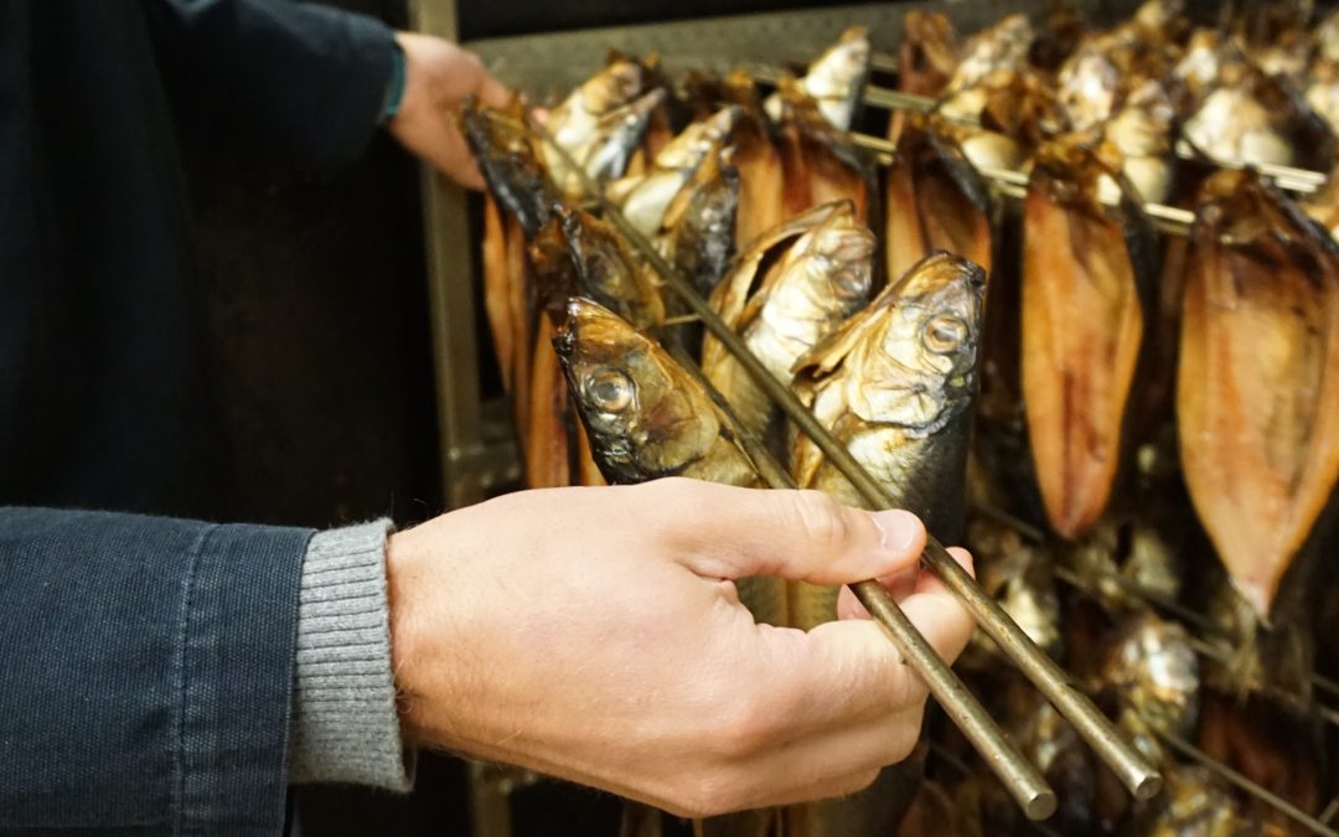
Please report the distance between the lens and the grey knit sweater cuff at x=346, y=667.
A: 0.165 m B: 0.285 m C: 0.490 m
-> C
